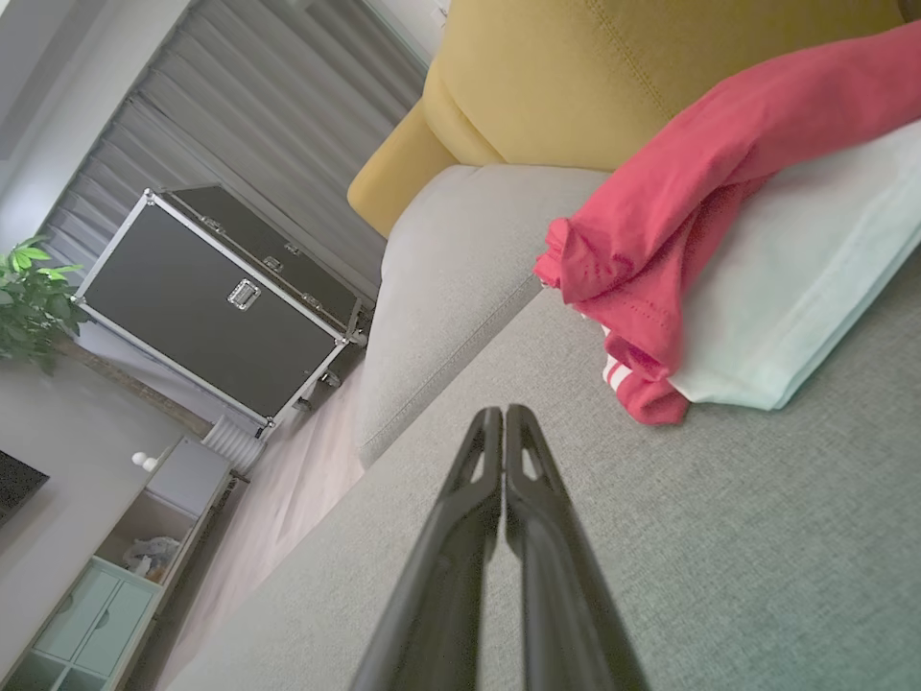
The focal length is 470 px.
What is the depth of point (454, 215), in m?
1.163
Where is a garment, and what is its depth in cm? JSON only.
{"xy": [787, 221], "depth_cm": 18.2}
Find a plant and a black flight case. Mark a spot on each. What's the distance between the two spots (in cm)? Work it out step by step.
Plant: pixel (5, 303), depth ~ 244.7 cm
Black flight case: pixel (221, 297), depth ~ 244.6 cm
Difference in the image plane ~ 122.8 cm
Depth difference = 244.7 - 244.6 = 0.1 cm
Straight-line distance = sqrt(difference in the image plane**2 + depth difference**2) = sqrt(122.8**2 + 0.1**2) = 122.8 cm
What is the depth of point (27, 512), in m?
2.180
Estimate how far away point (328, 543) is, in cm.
39.9
